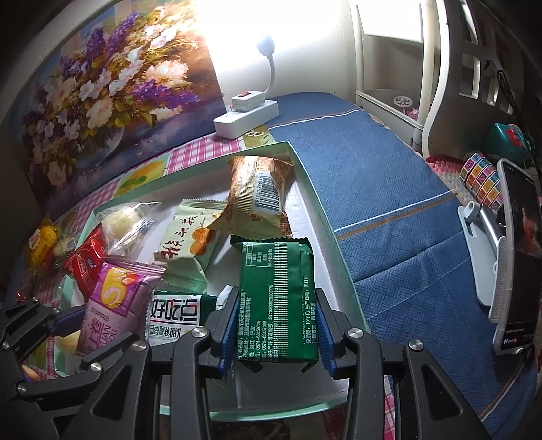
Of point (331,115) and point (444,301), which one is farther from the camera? Point (331,115)
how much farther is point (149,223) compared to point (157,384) 15.2 centimetres
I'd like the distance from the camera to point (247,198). 15.3 centimetres
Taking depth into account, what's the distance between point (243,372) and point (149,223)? 19.0 centimetres
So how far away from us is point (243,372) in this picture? 11.7 centimetres
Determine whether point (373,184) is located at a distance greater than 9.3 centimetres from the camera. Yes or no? Yes
